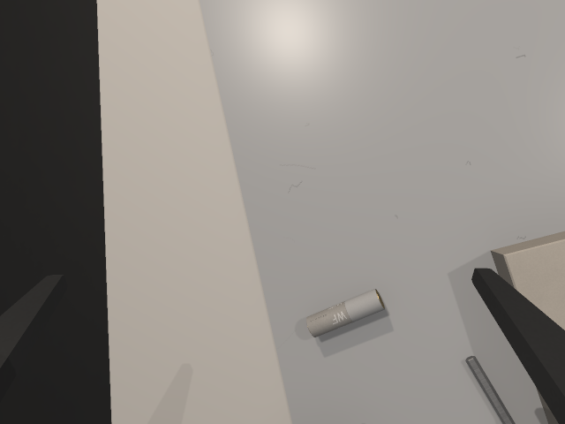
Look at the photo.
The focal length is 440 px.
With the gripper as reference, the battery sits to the right.
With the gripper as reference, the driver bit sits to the right.
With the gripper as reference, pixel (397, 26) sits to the right.
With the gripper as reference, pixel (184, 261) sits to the left.
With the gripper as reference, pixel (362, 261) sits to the right.
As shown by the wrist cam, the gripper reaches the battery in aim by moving down.
